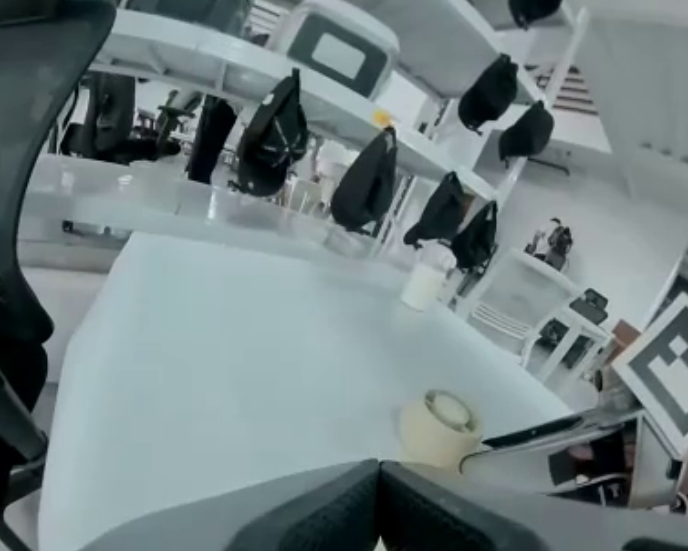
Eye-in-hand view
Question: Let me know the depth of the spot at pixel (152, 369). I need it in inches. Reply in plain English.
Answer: The estimated depth of the spot at pixel (152, 369) from the camera is 7.1 in.

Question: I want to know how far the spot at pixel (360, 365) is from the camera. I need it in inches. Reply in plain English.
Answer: In camera coordinates, the spot at pixel (360, 365) has a depth of 11.4 in.

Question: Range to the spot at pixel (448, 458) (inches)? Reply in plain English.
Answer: The depth of the spot at pixel (448, 458) is 6.8 in.

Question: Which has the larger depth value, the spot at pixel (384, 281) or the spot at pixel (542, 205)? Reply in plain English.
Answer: Comparing how far the spot at pixel (384, 281) and the spot at pixel (542, 205) are from the camera, the farther is the spot at pixel (542, 205).

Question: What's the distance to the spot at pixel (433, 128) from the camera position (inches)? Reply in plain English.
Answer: The spot at pixel (433, 128) lies at roughly 53.3 in from the camera.

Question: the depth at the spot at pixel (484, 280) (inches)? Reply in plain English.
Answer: The spot at pixel (484, 280) sits 43.4 in from the camera.

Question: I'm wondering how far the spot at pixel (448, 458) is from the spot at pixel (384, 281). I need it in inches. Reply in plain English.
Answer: The Euclidean distance from the spot at pixel (384, 281) to the spot at pixel (448, 458) measures 19.2 in.

